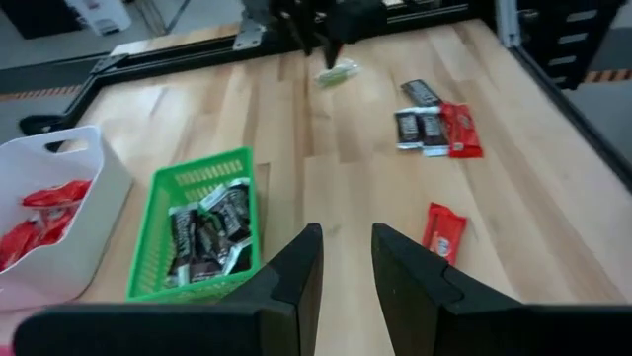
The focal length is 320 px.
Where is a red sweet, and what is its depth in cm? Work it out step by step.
Pixel: (446, 223)
Edge pixels: (426, 228), (460, 238)
Size in pixels = √((460 - 426)² + (238 - 228)²) = 35 px
Actual size ≈ 3.1 cm
Depth = focal length × actual size / size in pixels = 320 × 3.1 / 35 = 28.3 cm
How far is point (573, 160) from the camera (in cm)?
33.6
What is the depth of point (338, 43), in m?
0.391
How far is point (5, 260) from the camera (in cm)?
34.2
